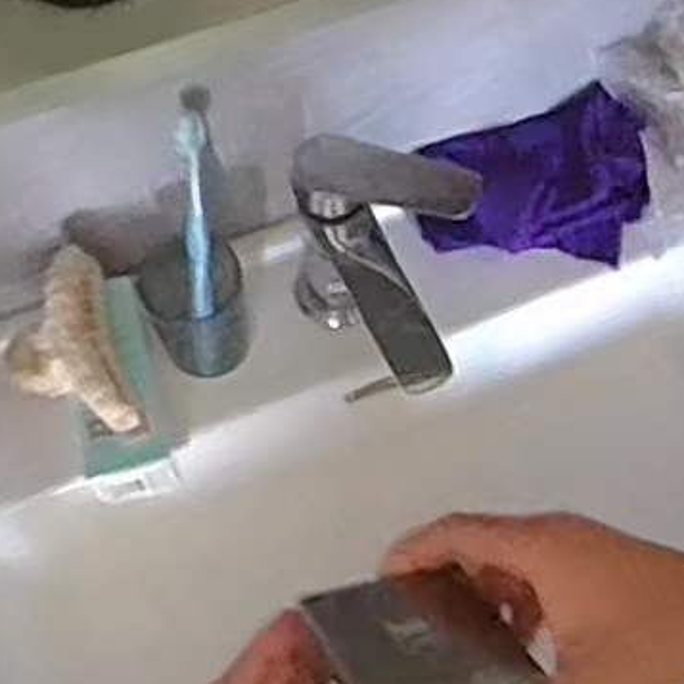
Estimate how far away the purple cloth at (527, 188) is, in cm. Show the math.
Endpoints: (415, 151), (645, 151)
Real size ≈ 16.0 cm
Apparent size = 645 - 415 = 230 px
Focal length ≈ 1180 px
Depth = focal length × real size / apparent size = 1180 × 16.0 / 230 = 82.1 cm
